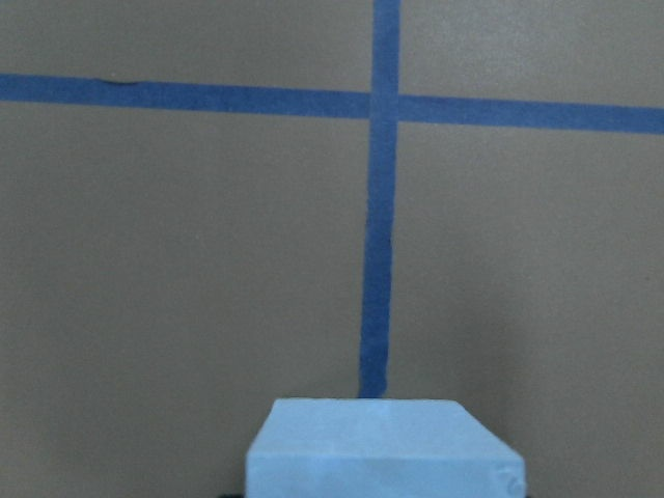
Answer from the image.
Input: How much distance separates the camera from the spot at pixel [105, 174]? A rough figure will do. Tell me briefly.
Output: About 170 millimetres from the camera.
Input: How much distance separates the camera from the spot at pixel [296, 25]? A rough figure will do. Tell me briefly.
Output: About 176 millimetres from the camera.
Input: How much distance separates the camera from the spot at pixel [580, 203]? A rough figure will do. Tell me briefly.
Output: About 171 millimetres from the camera.
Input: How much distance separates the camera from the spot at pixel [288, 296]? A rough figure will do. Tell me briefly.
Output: About 167 millimetres from the camera.
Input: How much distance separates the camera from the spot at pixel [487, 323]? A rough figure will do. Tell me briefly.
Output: About 167 millimetres from the camera.
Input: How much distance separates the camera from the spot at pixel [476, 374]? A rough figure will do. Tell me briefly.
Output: About 165 millimetres from the camera.
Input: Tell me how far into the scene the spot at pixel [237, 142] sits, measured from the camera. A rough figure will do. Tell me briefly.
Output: 172 millimetres, roughly.
